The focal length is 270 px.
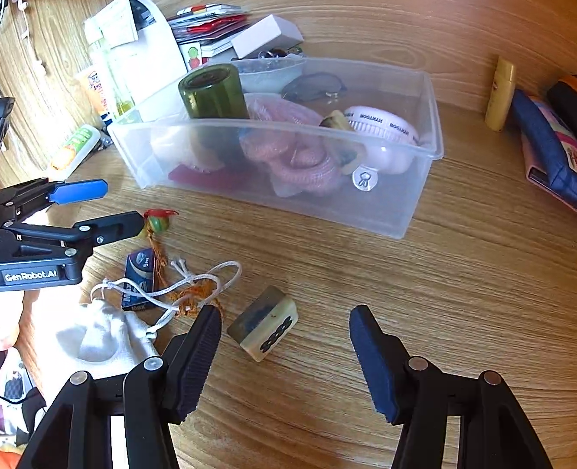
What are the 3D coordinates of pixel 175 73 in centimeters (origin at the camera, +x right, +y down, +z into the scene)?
(-15.0, -21.8, 29.0)

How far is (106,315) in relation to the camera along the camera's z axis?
112 mm

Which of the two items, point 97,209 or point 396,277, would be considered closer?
point 396,277

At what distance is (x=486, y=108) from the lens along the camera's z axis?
278mm

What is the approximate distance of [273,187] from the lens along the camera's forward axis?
18.1 cm

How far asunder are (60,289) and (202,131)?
192 millimetres

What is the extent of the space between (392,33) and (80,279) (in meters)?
0.419

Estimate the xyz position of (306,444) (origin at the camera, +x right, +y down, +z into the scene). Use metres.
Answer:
(0.009, 0.101, 0.100)

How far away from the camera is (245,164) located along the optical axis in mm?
173

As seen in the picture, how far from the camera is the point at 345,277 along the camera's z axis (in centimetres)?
15.9

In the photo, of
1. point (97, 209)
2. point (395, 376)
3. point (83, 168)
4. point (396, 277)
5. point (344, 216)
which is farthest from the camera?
point (83, 168)

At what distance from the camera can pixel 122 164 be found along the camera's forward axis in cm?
29.3

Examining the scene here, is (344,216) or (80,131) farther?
(80,131)

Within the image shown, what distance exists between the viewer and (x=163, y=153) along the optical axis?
0.194 meters

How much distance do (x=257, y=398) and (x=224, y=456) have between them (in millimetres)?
38

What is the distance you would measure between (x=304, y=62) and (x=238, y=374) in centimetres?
28.1

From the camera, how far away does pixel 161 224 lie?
7.62 inches

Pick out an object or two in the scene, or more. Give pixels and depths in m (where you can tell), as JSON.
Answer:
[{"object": "blue pouch", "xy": [561, 161]}, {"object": "white drawstring pouch", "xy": [102, 339], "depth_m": 0.102}, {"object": "yellow tube", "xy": [500, 94]}, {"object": "small blue packet", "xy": [141, 278]}, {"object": "green jar", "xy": [212, 92], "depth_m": 0.143}, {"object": "clear plastic bin", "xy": [414, 200]}]
